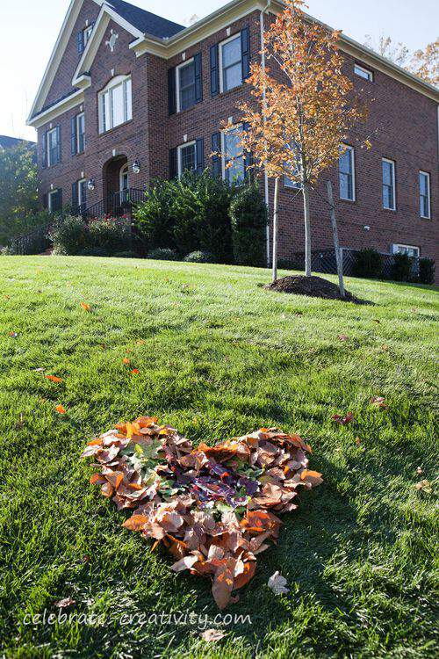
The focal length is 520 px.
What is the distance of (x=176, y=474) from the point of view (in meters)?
2.60

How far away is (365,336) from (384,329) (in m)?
0.47

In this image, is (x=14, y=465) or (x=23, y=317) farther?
(x=23, y=317)

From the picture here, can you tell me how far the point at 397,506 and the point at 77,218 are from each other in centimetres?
1589

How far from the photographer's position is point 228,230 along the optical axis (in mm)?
13508

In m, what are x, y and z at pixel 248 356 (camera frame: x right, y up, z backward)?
(0.23, -0.21, -4.14)

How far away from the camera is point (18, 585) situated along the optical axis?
6.40 feet

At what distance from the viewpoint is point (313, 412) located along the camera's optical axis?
3355 millimetres

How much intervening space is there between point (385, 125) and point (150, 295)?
612 inches

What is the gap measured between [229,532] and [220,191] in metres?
12.3

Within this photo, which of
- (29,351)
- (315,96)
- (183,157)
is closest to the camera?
(29,351)

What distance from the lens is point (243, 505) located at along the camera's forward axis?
2434mm

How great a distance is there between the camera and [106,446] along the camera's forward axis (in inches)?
110

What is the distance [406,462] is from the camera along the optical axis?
9.89ft

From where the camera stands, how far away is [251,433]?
3.00 meters

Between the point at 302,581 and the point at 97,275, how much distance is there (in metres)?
5.67

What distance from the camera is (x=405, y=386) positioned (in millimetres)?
3857

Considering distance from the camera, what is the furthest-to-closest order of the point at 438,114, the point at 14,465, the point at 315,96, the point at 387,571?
the point at 438,114, the point at 315,96, the point at 14,465, the point at 387,571

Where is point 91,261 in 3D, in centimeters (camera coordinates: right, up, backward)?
(-234, 125, -959)

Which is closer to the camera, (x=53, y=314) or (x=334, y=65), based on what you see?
(x=53, y=314)

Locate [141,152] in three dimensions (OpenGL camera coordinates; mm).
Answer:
(-2532, 5764, -17062)

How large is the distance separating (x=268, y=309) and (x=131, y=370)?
90.1 inches

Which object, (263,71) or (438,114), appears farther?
(438,114)
